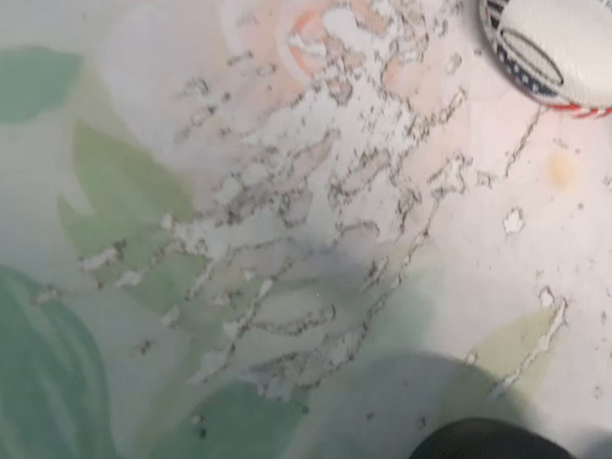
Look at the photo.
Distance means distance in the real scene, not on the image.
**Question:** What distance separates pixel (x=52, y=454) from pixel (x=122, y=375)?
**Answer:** 1.8 centimeters.

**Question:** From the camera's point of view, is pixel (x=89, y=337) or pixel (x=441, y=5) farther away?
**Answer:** Pixel (x=441, y=5).

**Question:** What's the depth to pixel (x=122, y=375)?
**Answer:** 12.7 centimeters.

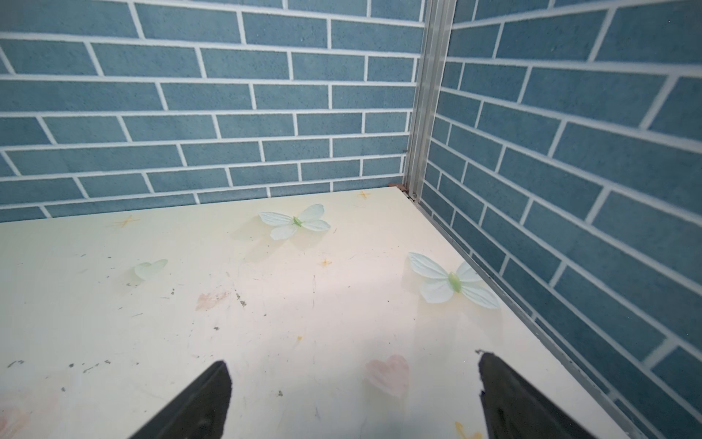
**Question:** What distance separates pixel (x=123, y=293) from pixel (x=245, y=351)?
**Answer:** 16.7 centimeters.

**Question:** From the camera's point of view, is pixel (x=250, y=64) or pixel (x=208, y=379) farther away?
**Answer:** Pixel (x=250, y=64).

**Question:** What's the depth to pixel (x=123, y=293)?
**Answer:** 27.2 centimeters.

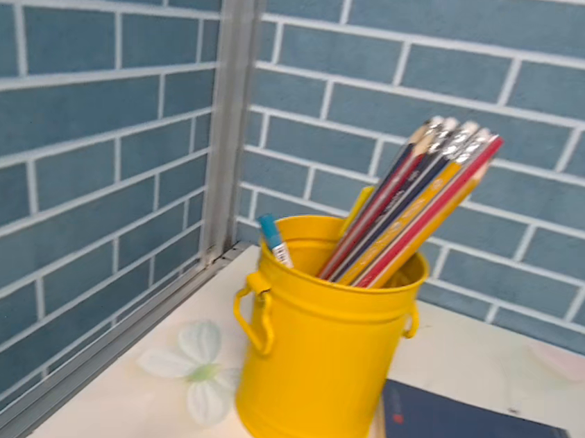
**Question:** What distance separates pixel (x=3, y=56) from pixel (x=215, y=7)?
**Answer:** 24.8 centimeters.

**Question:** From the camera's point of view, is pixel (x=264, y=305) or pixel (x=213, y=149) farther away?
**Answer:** Pixel (x=213, y=149).

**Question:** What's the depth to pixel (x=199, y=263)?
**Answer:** 54.7 centimeters.

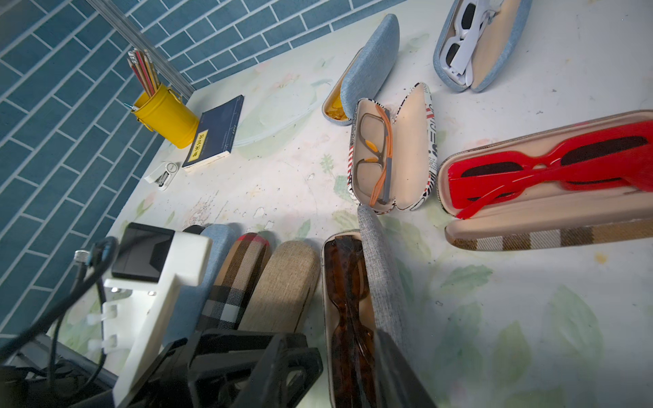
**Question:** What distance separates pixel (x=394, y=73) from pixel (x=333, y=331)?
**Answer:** 37.6 centimeters.

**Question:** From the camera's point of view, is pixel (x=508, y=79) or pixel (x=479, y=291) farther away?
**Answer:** Pixel (x=508, y=79).

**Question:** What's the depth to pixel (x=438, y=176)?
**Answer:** 22.1 centimeters.

